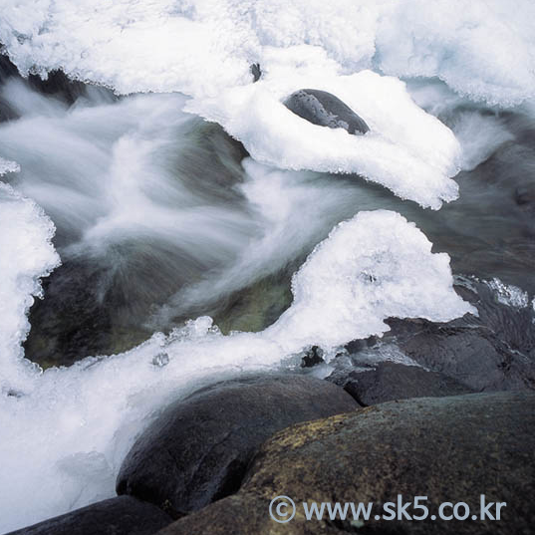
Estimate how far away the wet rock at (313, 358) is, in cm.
354.3
